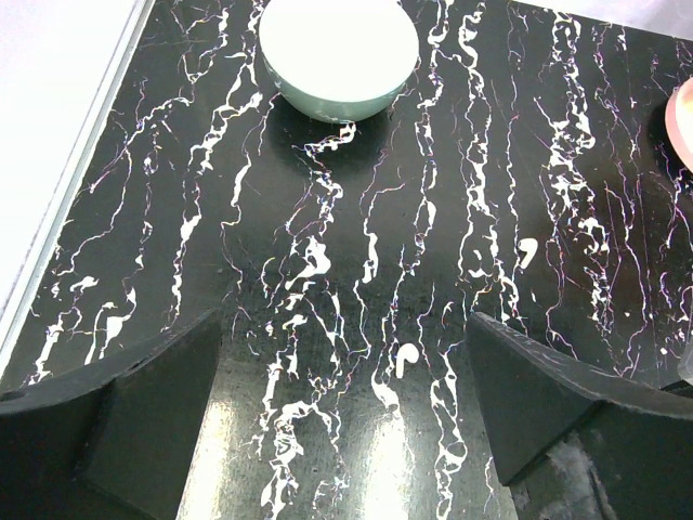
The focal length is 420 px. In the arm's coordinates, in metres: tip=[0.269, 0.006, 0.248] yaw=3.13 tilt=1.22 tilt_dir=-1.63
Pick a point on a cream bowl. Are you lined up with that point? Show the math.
Cream bowl: at (340, 56)
Spot straight below the gripper: (312, 379)
Gap right in the picture ≈ 0.015 m
Gap up in the picture ≈ 0.331 m
Picture right, in the arm's axes = (cos(yaw), sin(yaw)) = (cos(3.13), sin(3.13)) = (-1.000, 0.012)
Picture up, in the arm's axes = (-sin(yaw), cos(yaw)) = (-0.012, -1.000)
Move = gap right × picture right + gap up × picture up = 0.015 × (-1.000, 0.012) + 0.331 × (-0.012, -1.000) = (-0.019, -0.331) m
Goal = tip + move = (0.269, 0.006) + (-0.019, -0.331) = (0.250, -0.325) m
Distance to move = √((-0.019)² + (-0.331)²) = 0.332 m
Lined up (within 0.02 m)? 0.332 ≥ 0.02, so no
